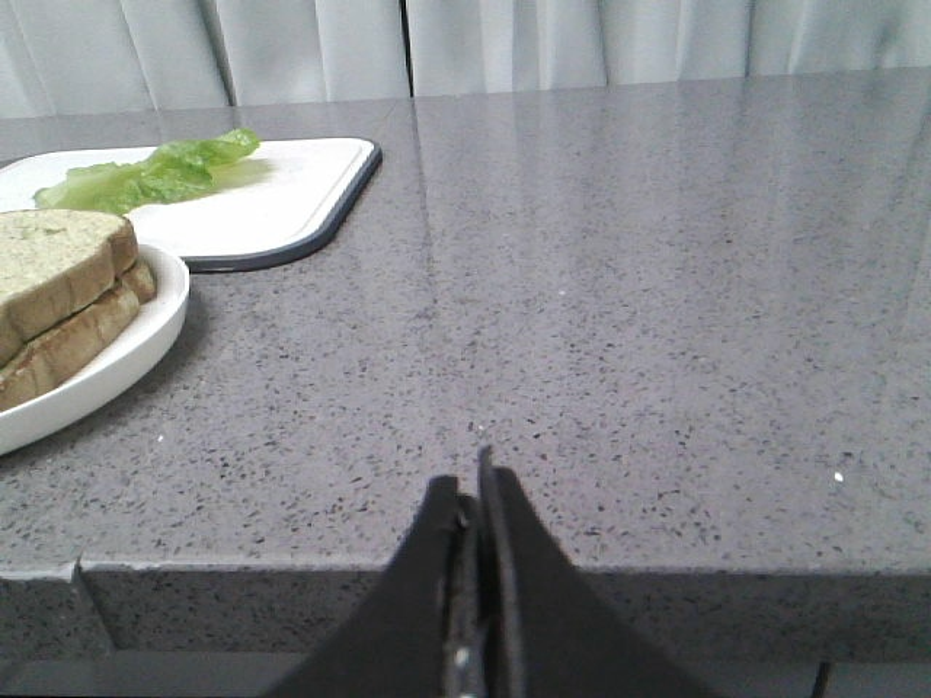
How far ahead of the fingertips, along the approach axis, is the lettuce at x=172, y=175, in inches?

roughly 15.2 in

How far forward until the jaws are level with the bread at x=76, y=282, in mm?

roughly 186 mm

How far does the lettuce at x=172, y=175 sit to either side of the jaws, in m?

left 0.198 m

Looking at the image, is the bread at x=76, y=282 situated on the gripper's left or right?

left

